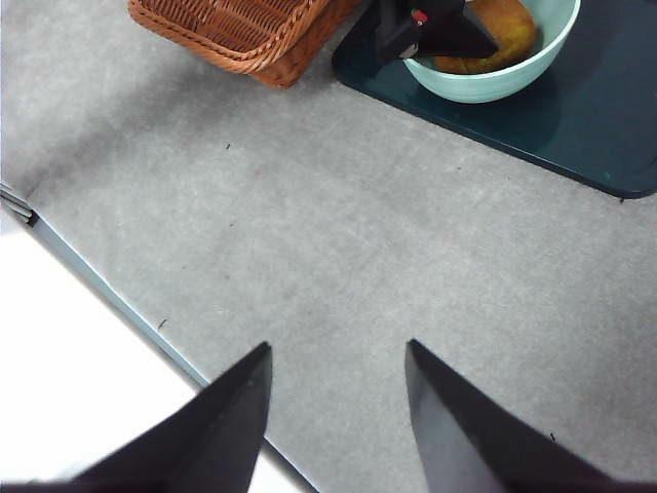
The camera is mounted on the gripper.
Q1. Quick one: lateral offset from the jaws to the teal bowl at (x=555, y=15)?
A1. The TCP must translate sideways to align with the teal bowl at (x=555, y=15), by 14.6 cm right.

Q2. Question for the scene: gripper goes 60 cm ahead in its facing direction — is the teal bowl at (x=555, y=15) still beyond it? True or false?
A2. False.

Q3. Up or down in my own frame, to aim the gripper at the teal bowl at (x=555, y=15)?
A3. To aim directly at the teal bowl at (x=555, y=15), the end effector must shift, in its own frame, up.

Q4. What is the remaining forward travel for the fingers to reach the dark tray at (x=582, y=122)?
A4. To be level with the dark tray at (x=582, y=122), the gripper must still advance 21.8 cm.

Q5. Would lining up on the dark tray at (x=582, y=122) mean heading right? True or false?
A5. True.

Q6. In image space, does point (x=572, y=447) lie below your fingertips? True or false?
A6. True.

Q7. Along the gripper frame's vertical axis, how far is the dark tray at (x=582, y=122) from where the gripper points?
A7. The up/down offset of the dark tray at (x=582, y=122) from the tool axis, in the tool frame, is 3.6 cm up.

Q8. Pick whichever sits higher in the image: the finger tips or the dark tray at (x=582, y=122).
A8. In the image, the dark tray at (x=582, y=122) appears higher than the finger tips.

